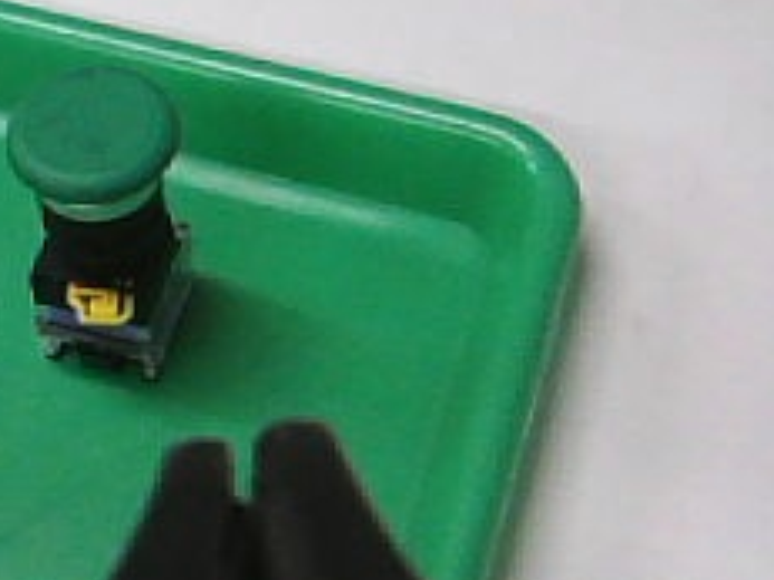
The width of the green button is 0.037m.
